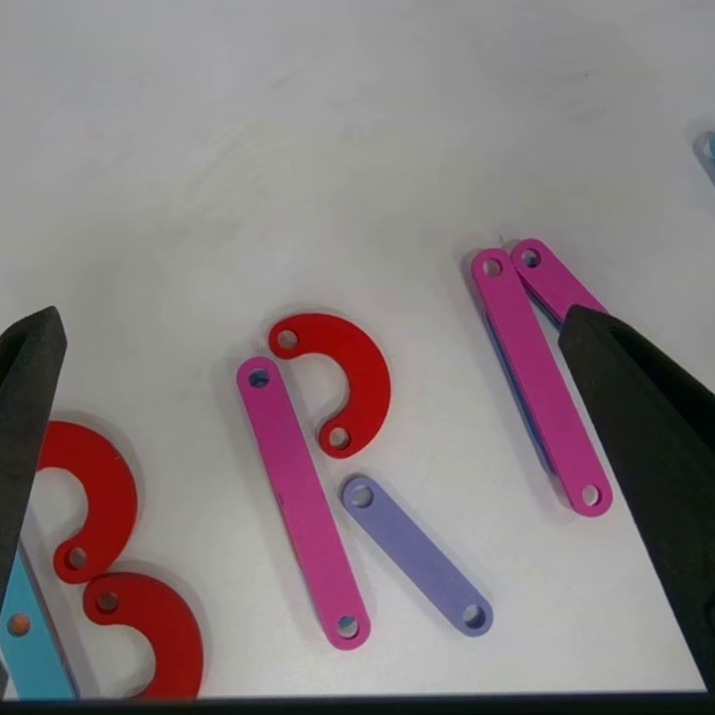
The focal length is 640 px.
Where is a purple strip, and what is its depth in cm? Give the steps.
Pixel: (417, 557)
Endpoints: (346, 480), (486, 631)
Size in pixels = √((486 - 346)² + (631 - 480)²) = 206 px
Physical size ≈ 9.0 cm
Depth = focal length × physical size / size in pixels = 640 × 9.0 / 206 = 28.0 cm
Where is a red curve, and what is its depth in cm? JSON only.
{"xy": [369, 377], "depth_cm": 29.4}
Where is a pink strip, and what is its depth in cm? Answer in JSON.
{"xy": [299, 496], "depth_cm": 27.8}
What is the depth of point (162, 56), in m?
0.323
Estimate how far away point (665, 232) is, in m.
0.321
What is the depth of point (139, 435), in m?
0.288
